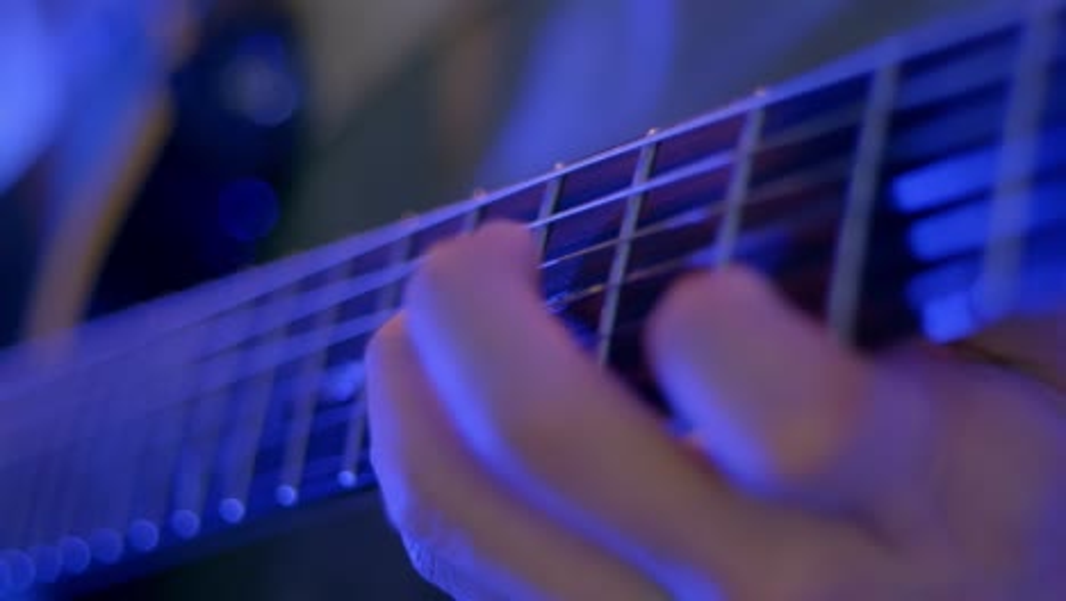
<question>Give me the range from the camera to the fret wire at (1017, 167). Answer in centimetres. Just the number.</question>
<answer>27.8</answer>
